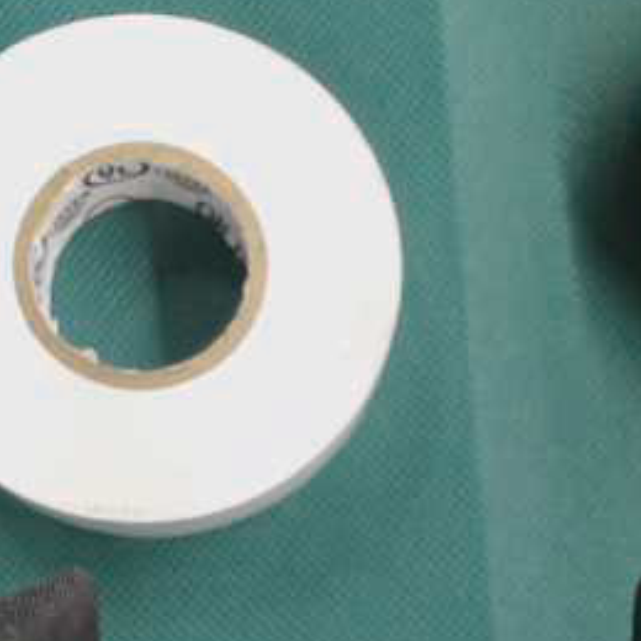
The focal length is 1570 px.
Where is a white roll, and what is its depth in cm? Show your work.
Location: (99, 114)
Edges: (57, 517), (219, 30)
Size in pixels = sqrt((219 - 57)**2 + (517 - 30)**2) = 513 px
Physical size ~ 7.5 cm
Distance from the camera = focal length * physical size / size in pixels = 1570 * 7.5 / 513 = 23.0 cm
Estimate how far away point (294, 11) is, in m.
0.25
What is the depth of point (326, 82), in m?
0.25
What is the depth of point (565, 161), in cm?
25.1
